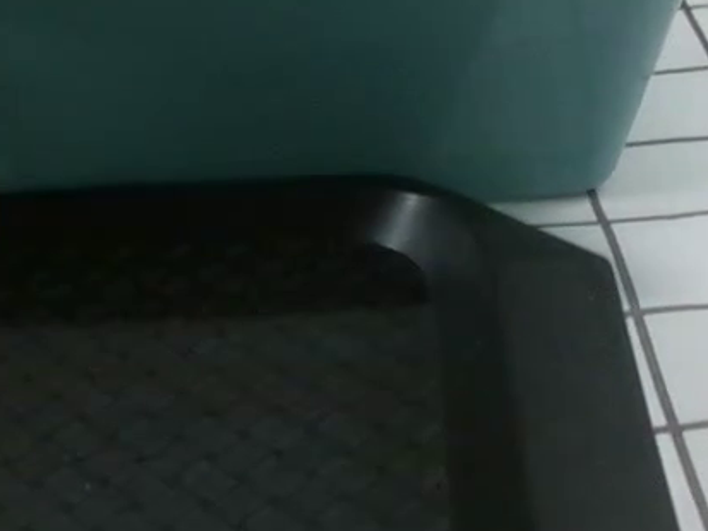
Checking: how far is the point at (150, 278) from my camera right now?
roughly 15.7 in

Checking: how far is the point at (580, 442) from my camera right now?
roughly 12.3 in

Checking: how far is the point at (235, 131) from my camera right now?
roughly 15.8 in

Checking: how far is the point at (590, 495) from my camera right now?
roughly 11.8 in

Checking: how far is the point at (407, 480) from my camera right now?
roughly 13.0 in

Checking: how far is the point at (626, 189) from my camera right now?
roughly 16.8 in

